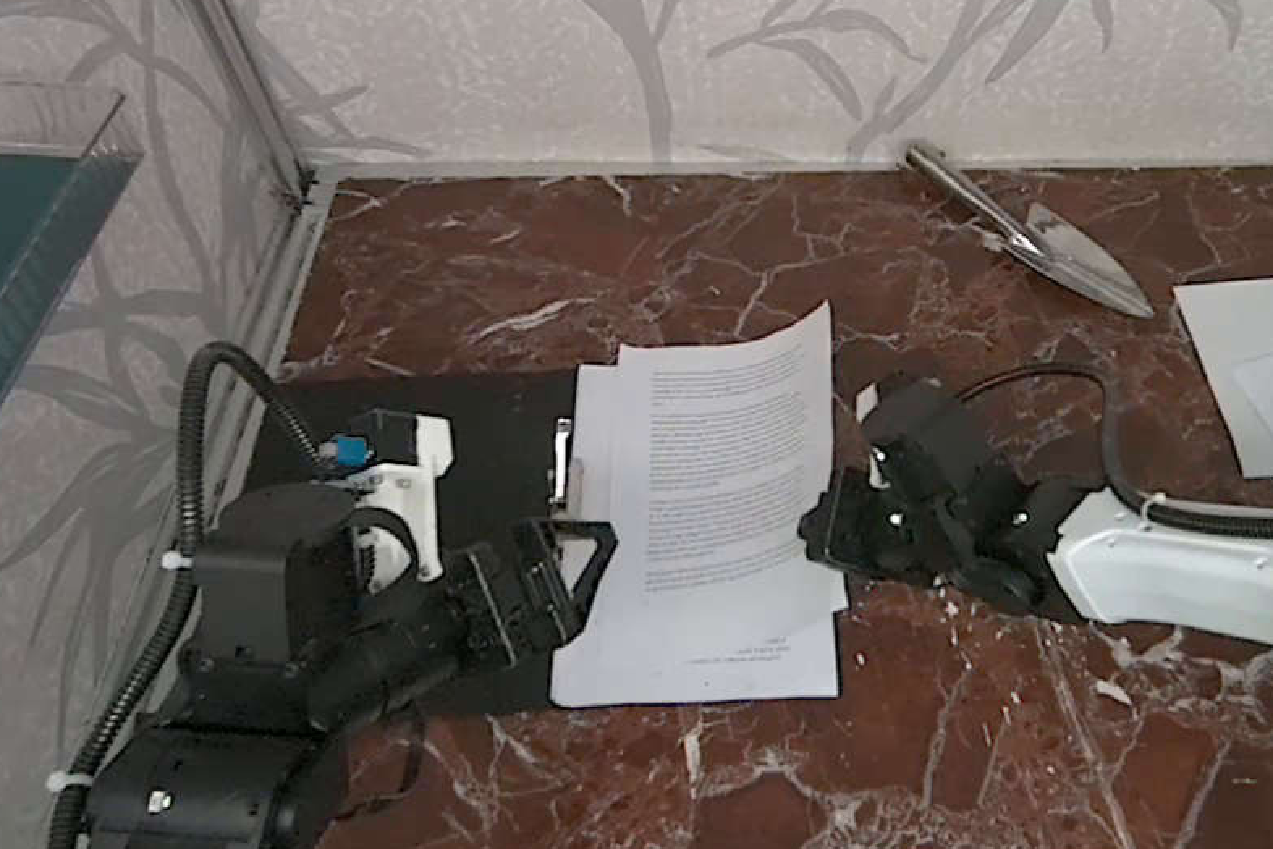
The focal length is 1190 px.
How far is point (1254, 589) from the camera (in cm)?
55.2
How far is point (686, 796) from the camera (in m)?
0.847
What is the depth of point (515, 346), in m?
1.100
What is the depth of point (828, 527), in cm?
80.5
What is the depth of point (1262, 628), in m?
0.567
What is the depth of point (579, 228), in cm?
120.0
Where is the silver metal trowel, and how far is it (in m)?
(1036, 235), 1.176 m
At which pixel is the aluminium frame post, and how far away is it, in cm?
(261, 105), 117.4 cm
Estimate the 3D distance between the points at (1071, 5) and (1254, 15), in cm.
17.9
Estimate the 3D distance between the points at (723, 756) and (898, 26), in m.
0.672
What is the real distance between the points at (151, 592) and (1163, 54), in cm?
104.0
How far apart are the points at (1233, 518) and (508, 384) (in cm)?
69.1
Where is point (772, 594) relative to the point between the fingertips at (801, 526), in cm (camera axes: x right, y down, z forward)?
-2.3, 5.9, 2.7
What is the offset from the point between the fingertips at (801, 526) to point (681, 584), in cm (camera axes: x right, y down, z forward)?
-9.4, 5.1, 2.7
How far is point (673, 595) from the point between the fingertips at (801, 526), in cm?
12.1
